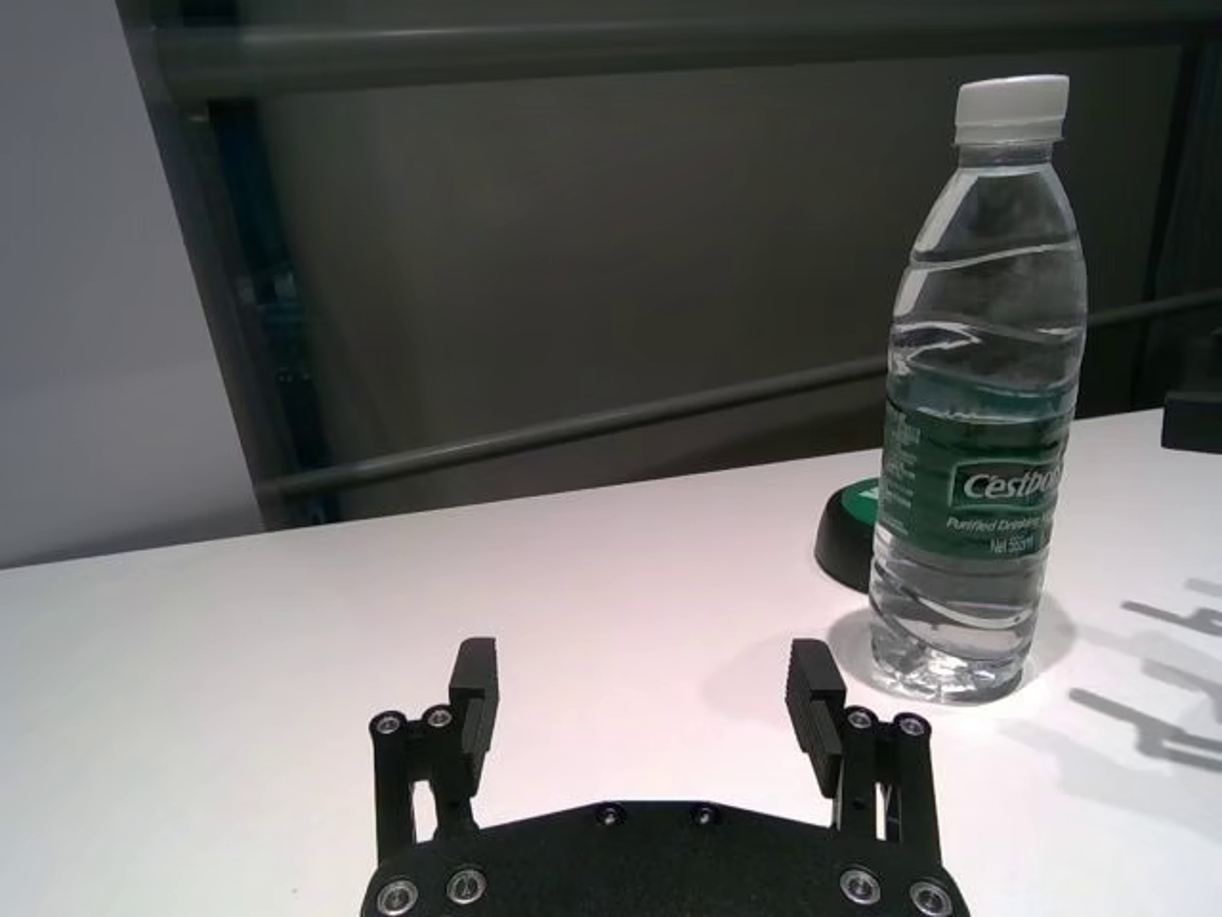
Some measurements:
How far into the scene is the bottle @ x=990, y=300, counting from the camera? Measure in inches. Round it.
Roughly 10 in.

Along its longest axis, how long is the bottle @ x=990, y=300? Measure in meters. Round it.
I'd put the bottle @ x=990, y=300 at 0.23 m.

